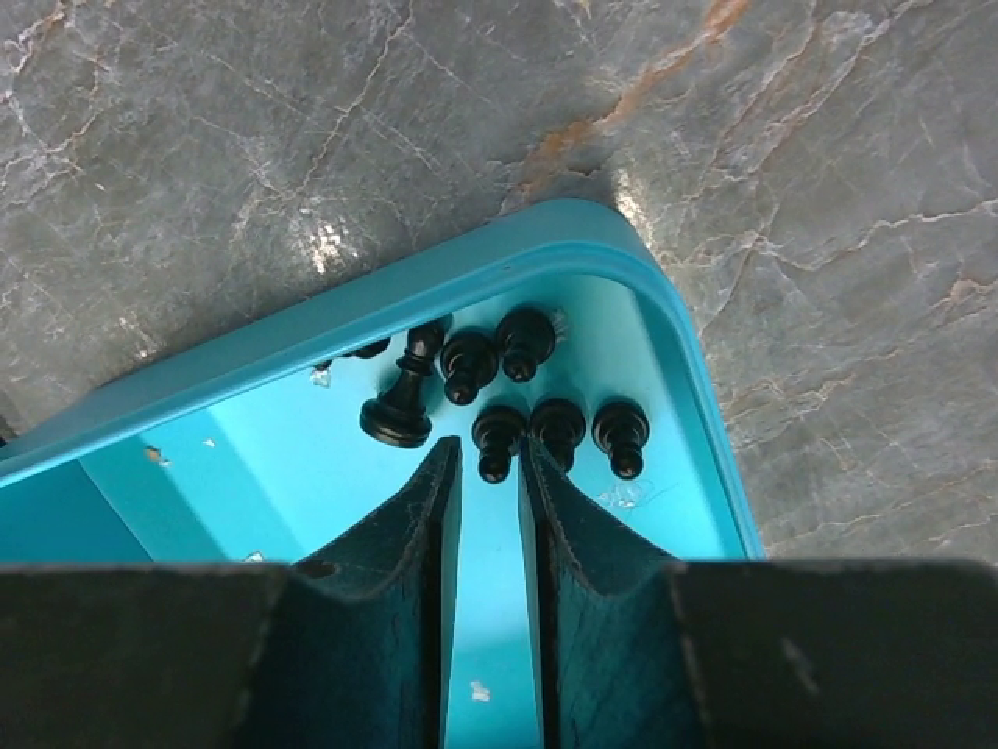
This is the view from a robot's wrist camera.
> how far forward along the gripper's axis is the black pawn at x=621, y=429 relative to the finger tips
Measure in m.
About 0.010 m
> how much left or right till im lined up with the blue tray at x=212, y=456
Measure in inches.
3.3 in to the left
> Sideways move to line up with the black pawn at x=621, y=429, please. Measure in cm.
3.5 cm to the right
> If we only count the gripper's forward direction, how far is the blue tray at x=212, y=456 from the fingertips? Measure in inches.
About 0.7 in
